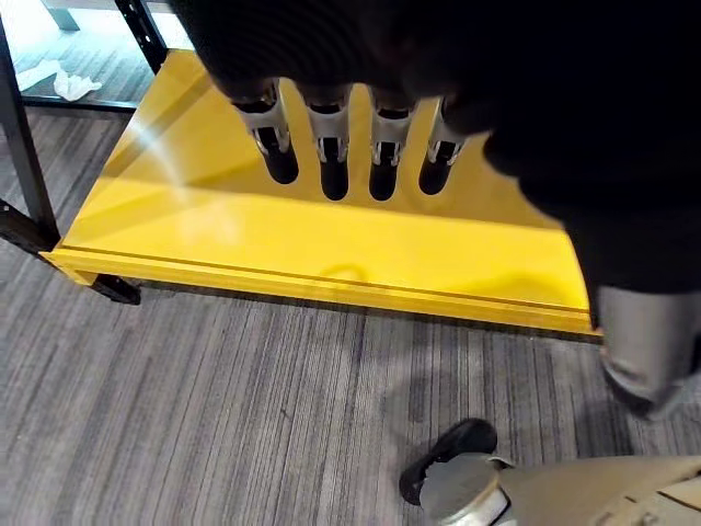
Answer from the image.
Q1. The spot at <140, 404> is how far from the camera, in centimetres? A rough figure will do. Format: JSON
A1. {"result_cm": 57}

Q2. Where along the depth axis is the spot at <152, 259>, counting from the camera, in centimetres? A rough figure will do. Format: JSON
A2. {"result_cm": 44}

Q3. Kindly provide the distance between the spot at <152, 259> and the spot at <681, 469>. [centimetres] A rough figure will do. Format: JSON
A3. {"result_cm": 52}

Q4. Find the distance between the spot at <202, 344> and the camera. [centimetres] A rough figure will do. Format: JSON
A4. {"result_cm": 61}

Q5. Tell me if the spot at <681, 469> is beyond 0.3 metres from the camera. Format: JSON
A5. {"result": false}

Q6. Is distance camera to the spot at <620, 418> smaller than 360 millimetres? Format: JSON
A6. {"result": false}

